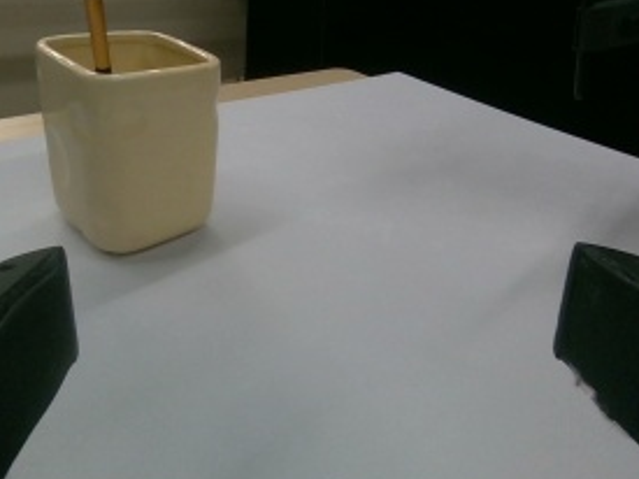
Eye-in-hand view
**How far should the jaws open to grab the cup?**
The breadth of the cup is about 9.5 centimeters.

**how long the cup is?**
At its longest, the cup measures roughly 13.7 centimeters.

**Give me the range from the camera to the cup.**
The range from the camera to the cup is 25.5 centimeters.

